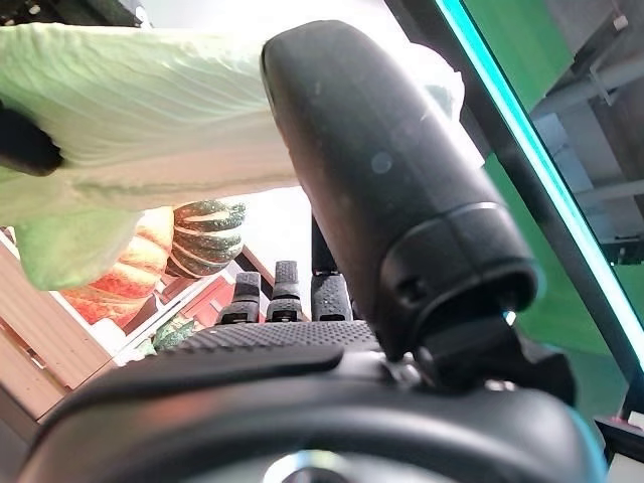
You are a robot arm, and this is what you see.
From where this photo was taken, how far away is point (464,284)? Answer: 0.053 metres.
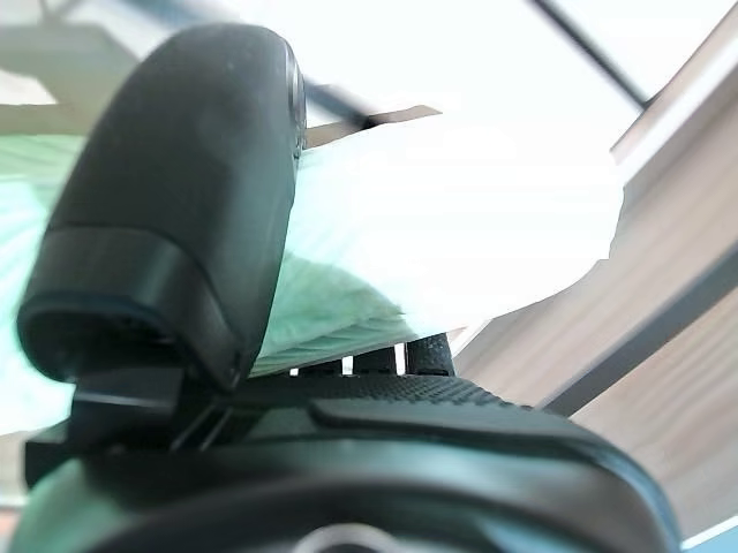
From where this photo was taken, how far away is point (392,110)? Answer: 0.155 metres.
